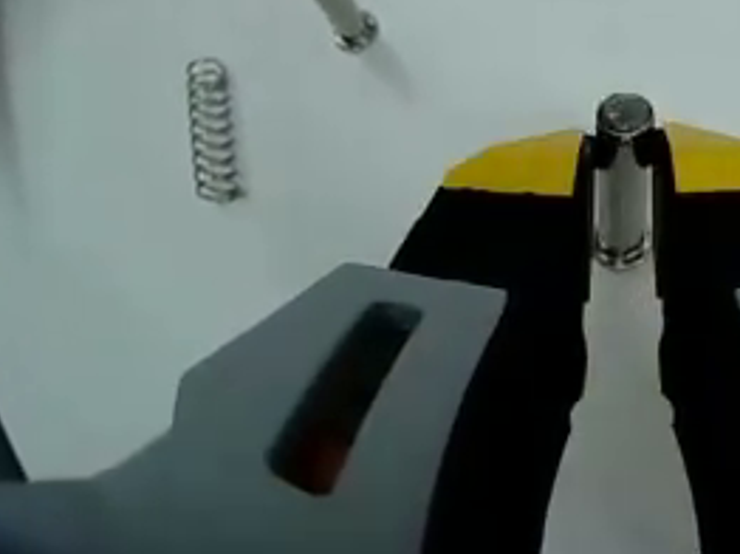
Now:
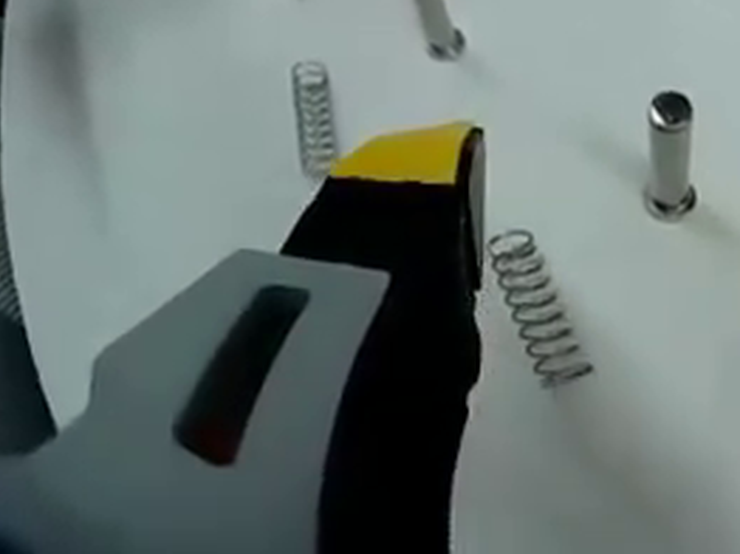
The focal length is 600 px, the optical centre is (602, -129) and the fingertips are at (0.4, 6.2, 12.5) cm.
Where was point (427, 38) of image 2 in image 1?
[336, 27]
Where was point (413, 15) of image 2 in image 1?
[316, 2]
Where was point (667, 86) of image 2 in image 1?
[622, 86]
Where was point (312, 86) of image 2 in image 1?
[209, 85]
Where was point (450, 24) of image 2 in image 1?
[357, 8]
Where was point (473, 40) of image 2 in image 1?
[383, 27]
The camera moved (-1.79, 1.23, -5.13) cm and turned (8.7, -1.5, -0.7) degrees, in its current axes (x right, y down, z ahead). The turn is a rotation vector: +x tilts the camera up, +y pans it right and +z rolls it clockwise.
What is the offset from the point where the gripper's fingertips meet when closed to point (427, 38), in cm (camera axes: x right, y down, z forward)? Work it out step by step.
In image 1: (336, 27)
Lens distortion: too large to triangulate
Estimated depth ~ 23.8 cm
Right of the camera ~ -7.4 cm
Down from the camera ~ 7.0 cm
From the fingertips = (right, down, depth) - fingertips = (-7.4, 7.0, 23.8) - (0.4, 6.2, 12.5) = (-7.8, 0.8, 11.3) cm
Between the fingers? no
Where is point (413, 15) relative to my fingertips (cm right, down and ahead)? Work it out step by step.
In image 1: (316, 2)
Lens distortion: too large to triangulate
Estimated depth ~ 26.1 cm
Right of the camera ~ -8.7 cm
Down from the camera ~ 6.6 cm
From the fingertips = (right, down, depth) - fingertips = (-8.7, 6.6, 26.1) - (0.4, 6.2, 12.5) = (-9.1, 0.4, 13.6) cm
Between the fingers? no
